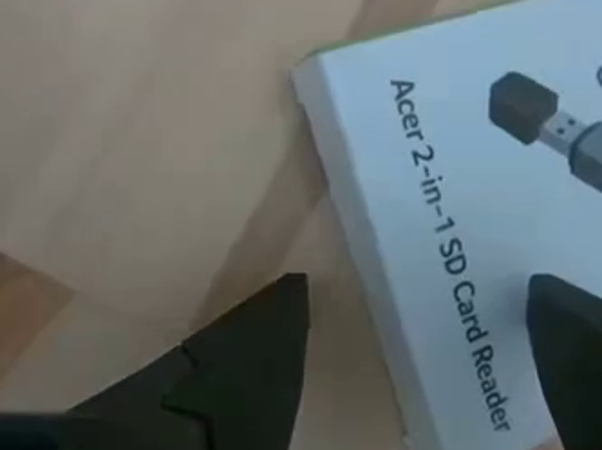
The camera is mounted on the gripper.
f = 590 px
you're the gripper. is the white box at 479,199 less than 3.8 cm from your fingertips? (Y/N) Y
